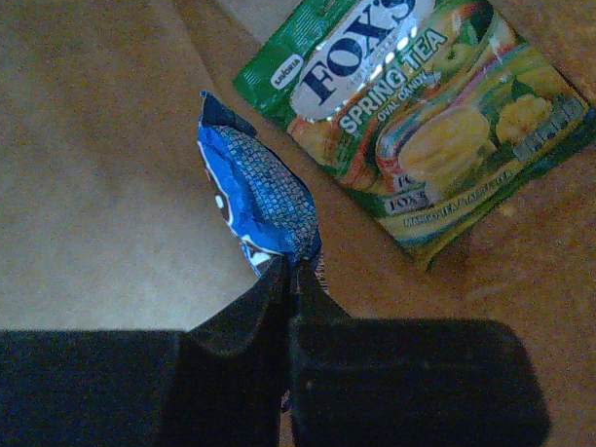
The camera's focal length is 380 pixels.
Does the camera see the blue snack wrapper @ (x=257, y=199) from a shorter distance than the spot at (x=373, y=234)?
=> yes
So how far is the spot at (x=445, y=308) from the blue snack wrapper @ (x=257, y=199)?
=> 150 mm
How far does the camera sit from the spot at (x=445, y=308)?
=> 235 mm
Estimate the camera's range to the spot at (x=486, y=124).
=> 212 mm
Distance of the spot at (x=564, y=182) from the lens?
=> 229 mm
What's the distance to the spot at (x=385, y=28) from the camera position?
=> 209 mm
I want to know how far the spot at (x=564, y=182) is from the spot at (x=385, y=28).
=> 144 mm
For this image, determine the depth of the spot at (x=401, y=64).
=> 212 mm
